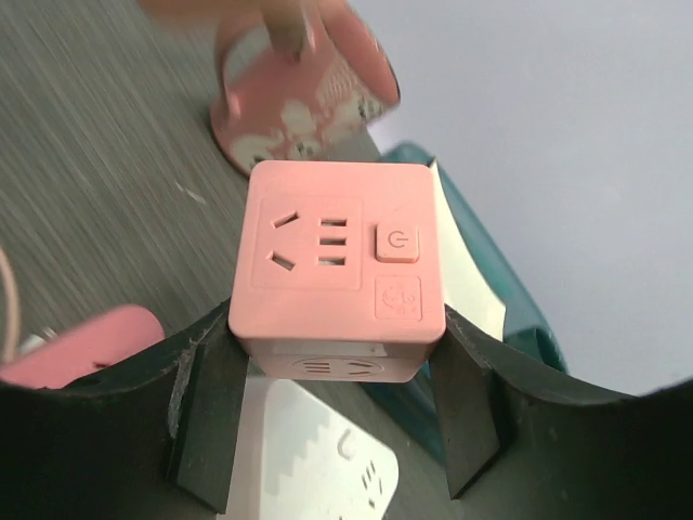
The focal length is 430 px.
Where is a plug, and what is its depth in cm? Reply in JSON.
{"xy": [338, 295], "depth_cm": 11.4}
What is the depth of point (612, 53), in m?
0.424
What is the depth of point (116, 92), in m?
0.259
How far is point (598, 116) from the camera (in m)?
0.447
